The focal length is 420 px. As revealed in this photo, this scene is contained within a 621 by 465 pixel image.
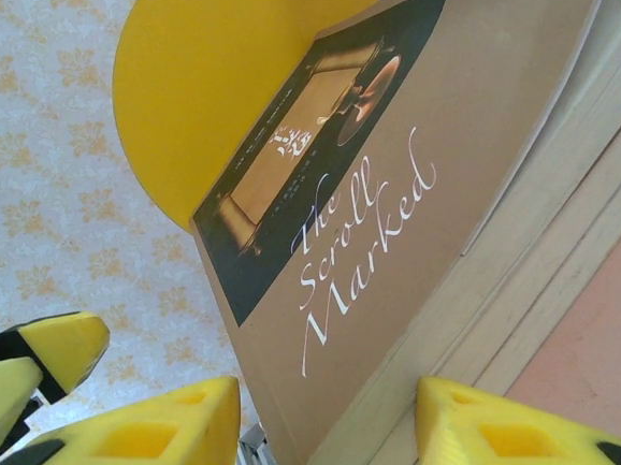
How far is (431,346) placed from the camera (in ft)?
0.284

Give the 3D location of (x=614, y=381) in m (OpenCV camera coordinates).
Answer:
(0.067, 0.033, 0.089)

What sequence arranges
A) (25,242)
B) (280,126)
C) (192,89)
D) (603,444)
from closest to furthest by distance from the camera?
1. (603,444)
2. (280,126)
3. (192,89)
4. (25,242)

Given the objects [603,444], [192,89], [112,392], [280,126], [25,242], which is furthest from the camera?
[112,392]

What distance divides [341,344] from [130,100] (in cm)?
20.9

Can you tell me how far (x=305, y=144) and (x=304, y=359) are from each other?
0.333 feet

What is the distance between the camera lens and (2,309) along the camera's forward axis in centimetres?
61.6

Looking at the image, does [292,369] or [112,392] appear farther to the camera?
[112,392]

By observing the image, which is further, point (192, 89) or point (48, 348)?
point (48, 348)

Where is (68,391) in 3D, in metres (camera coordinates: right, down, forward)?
(-0.173, 0.114, 0.303)

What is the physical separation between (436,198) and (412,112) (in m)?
0.037

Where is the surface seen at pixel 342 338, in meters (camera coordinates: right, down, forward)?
(0.007, 0.025, 0.097)

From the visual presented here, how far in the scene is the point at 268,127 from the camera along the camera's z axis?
0.241m

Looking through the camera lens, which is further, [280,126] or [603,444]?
[280,126]

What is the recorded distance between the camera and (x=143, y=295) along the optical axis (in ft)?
2.258

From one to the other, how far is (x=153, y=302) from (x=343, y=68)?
23.87 inches

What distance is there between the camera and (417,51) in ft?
0.444

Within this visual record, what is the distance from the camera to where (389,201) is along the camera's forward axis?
0.109m

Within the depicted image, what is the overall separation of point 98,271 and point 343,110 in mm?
603

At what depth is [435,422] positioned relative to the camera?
0.075 m

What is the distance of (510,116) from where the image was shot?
8.7 cm

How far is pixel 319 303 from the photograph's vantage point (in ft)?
0.368
